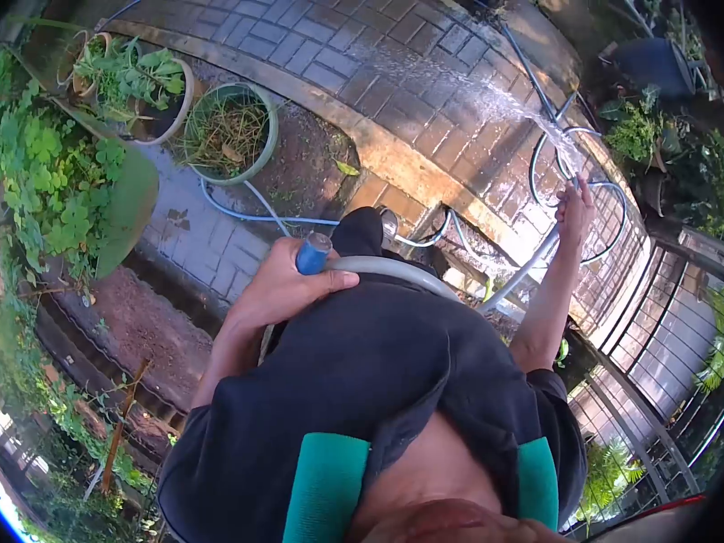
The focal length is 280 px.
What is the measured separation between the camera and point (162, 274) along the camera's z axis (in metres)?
1.313

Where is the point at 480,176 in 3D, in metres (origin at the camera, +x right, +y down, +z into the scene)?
(0.554, -0.433, 1.151)

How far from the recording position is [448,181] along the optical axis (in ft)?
3.815

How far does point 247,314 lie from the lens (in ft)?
0.806

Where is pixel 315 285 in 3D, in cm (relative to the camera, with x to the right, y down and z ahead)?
(-4.4, 1.3, 26.1)

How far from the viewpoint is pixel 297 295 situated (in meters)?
0.252

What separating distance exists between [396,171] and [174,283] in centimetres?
132.2

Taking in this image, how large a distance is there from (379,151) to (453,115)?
0.387 m

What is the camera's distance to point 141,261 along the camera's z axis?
130.8 centimetres

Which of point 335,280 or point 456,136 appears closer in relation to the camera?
point 335,280

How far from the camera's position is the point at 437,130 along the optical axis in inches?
42.90

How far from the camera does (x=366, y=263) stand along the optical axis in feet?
0.942

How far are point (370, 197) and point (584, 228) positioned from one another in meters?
0.942

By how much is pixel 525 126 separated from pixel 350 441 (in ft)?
4.752

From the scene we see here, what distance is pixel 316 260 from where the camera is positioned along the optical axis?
252 millimetres

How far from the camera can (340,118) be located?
3.441 ft

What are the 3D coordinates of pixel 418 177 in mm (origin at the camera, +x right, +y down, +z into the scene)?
(252, -414, 1166)

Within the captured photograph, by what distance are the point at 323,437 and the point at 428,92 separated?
1265 millimetres

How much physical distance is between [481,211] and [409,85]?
665mm
